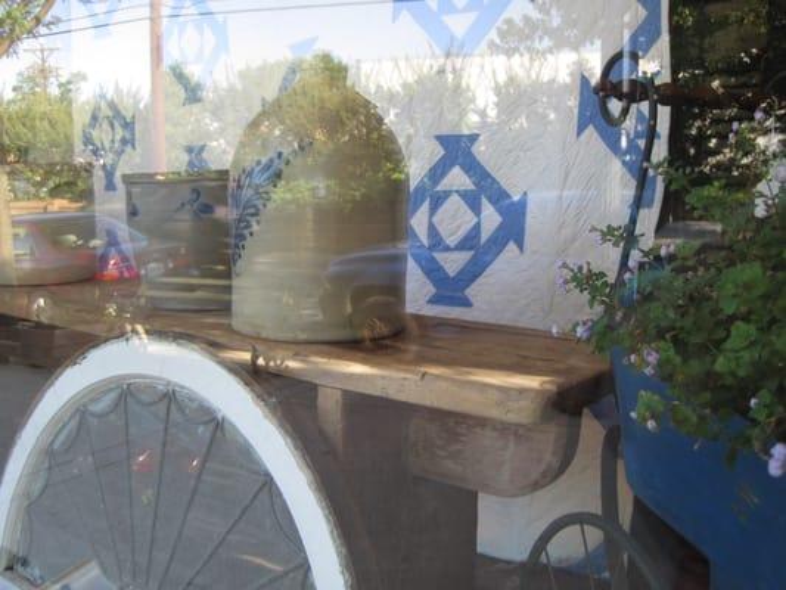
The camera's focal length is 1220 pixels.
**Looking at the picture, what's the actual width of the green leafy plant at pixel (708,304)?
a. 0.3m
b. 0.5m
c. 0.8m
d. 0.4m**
d

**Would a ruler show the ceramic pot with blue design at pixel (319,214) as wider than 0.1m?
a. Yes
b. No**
a

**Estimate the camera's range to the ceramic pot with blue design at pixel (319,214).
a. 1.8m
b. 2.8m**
a

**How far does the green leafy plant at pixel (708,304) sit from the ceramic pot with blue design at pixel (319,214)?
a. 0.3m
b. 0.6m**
b

